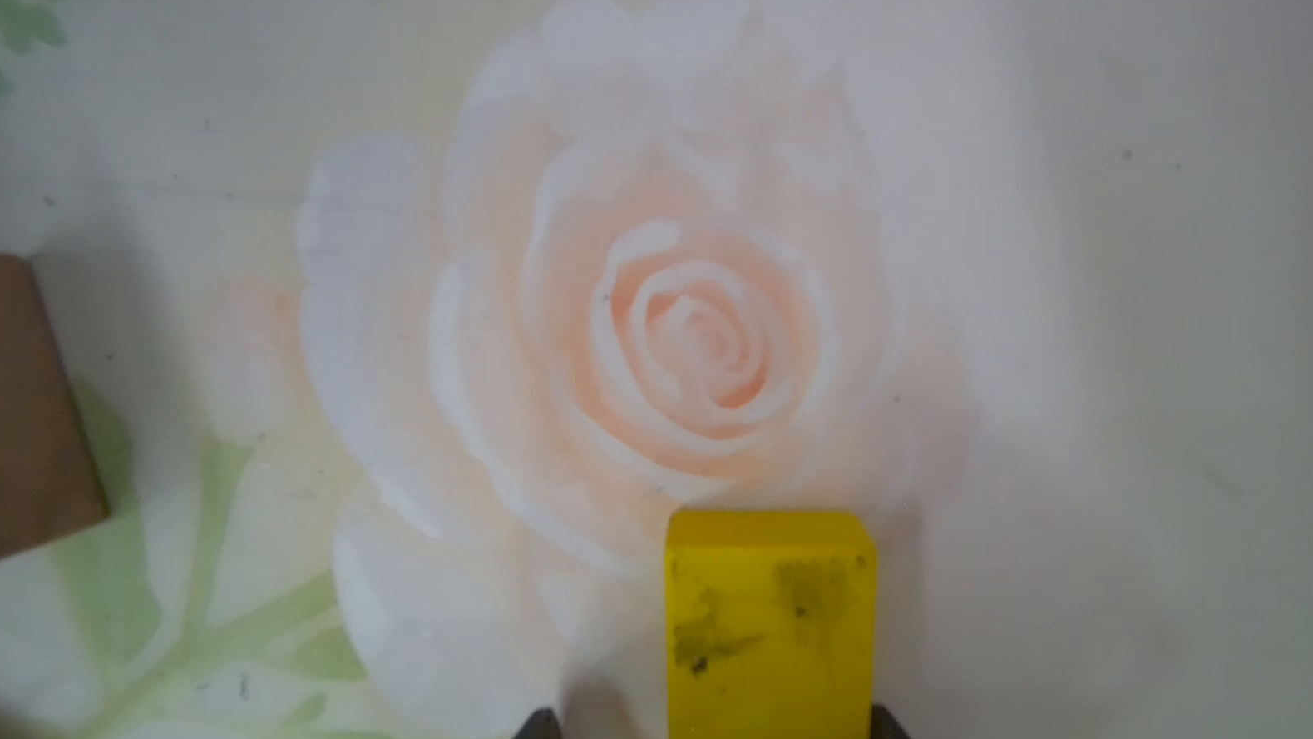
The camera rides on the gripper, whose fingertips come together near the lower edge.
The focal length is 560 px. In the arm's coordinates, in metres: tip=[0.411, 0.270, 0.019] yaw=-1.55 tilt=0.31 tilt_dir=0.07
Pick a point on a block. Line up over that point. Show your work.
Block: pixel (770, 669)
Where the gripper would land: (711, 731)
Offset right in the image ≈ 0.008 m
Offset up in the image ≈ 0.017 m
Image right, in the arm's axes = (cos(yaw), sin(yaw)) = (cos(-1.55), sin(-1.55)) = (0.021, -1.000)
Image up, in the arm's axes = (-sin(yaw), cos(yaw)) = (1.000, 0.021)
Move = offset right × image right + offset up × image up = 0.008 × (0.021, -1.000) + 0.017 × (1.000, 0.021) = (0.017, -0.008) m
Goal = tip + move = (0.411, 0.270) + (0.017, -0.008) = (0.428, 0.262) m
Length of the move = √(0.017² + (-0.008)²) = 0.019 m
Lined up before moving (within 0.02 m)? 0.019 < 0.02, so yes
